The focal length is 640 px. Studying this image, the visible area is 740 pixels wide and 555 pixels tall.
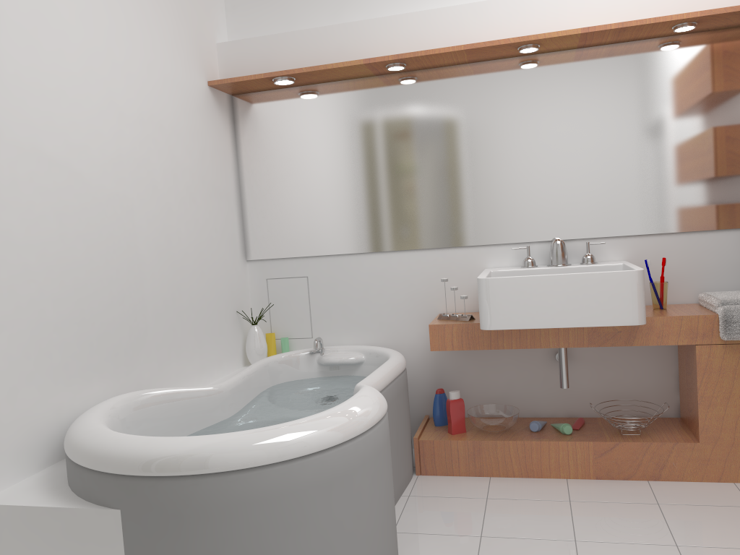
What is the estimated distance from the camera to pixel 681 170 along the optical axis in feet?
9.59

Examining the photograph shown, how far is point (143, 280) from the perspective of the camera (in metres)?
2.56

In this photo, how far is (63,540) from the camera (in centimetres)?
170

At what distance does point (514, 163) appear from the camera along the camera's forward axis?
310 cm

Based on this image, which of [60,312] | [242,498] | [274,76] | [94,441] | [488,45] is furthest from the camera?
[274,76]

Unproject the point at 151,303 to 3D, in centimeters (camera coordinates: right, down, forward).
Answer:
(-89, 11, 260)

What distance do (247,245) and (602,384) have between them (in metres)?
1.96

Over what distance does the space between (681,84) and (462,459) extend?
1.97m

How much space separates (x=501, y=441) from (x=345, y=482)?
131 centimetres

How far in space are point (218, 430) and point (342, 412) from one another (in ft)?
2.79

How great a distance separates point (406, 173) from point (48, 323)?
5.99 feet

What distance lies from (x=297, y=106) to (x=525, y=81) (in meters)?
1.15

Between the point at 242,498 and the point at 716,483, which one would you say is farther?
the point at 716,483

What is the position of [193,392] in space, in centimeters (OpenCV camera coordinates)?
(-69, 44, 249)

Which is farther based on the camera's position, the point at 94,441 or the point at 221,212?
the point at 221,212

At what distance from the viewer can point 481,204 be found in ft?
10.4

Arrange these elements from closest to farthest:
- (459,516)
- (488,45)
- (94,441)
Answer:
(94,441) → (459,516) → (488,45)

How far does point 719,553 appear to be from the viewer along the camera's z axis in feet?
7.01

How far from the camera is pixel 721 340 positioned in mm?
2626

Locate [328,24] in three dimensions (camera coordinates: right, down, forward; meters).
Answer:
(-0.21, -1.29, 3.27)

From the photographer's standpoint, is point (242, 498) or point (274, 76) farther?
point (274, 76)

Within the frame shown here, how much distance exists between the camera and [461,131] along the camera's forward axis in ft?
10.3

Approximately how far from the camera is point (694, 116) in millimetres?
2893
